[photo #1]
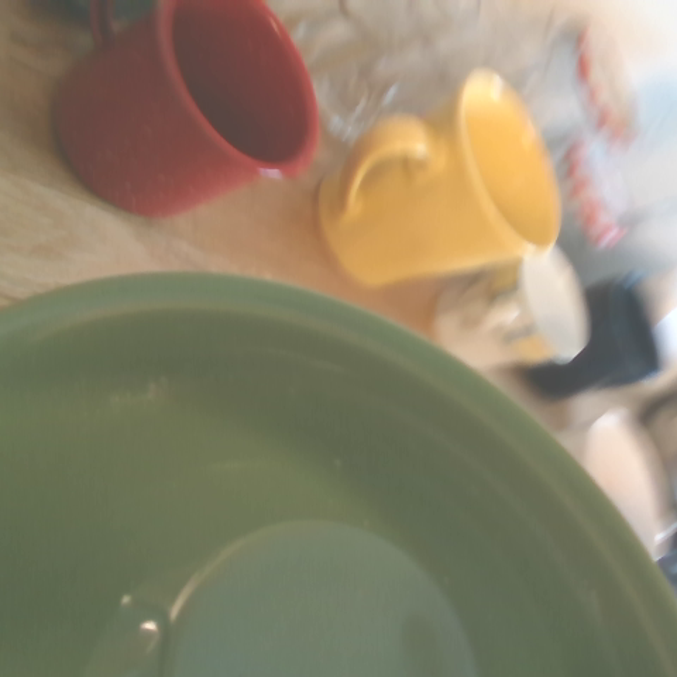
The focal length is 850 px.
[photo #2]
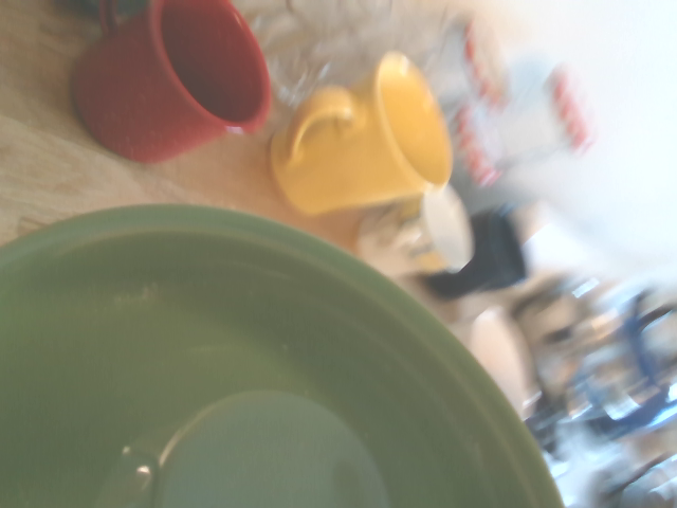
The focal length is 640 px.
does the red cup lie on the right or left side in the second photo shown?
left
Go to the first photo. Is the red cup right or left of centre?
left
